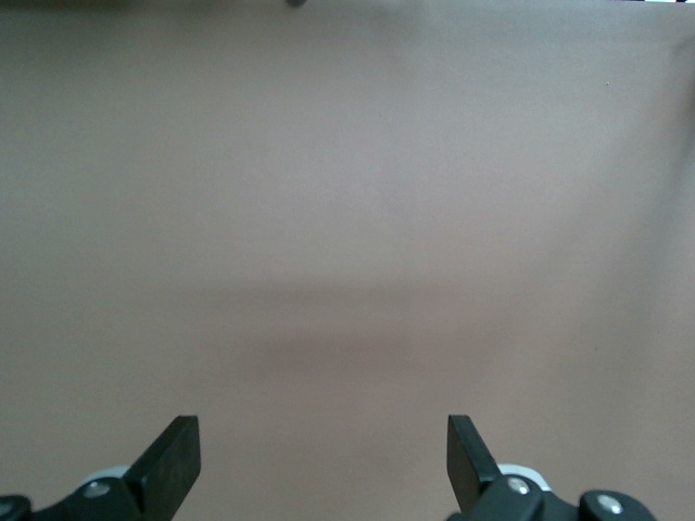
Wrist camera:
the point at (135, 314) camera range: 0.557 m
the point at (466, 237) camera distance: 0.557 m
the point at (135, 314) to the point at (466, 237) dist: 0.452 m
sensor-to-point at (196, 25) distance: 0.516 m
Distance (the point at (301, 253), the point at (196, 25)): 0.311 m
